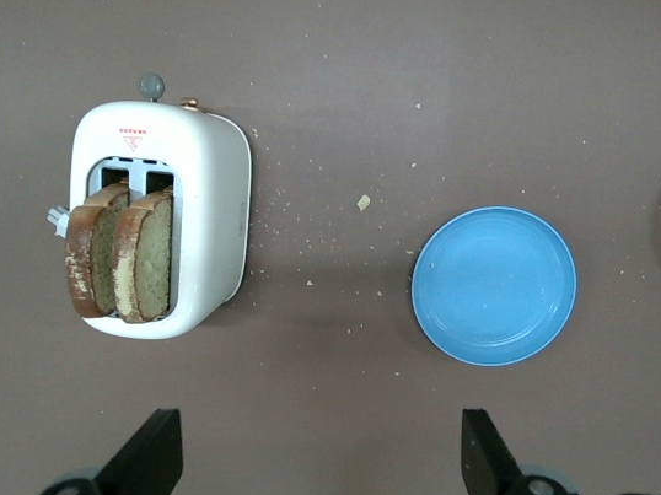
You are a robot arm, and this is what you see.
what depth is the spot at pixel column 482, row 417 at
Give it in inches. It's 5.5 in away.
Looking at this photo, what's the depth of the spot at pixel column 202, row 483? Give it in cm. It's roughly 66.2 cm from the lens.
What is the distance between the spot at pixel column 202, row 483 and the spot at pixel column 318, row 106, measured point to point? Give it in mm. It's about 526 mm.
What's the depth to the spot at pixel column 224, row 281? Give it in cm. Maybe 51.9 cm.
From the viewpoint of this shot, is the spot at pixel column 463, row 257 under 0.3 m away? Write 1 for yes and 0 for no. 0
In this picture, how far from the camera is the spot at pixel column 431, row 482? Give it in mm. Depth: 637 mm.
